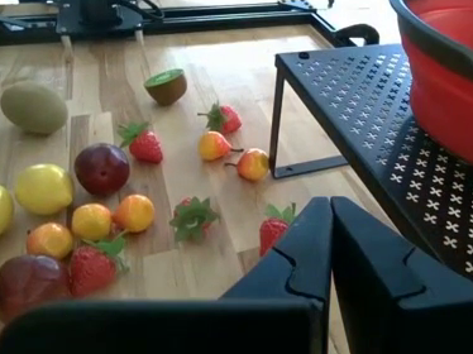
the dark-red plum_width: 1.8 inches
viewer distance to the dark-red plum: 14.4 inches
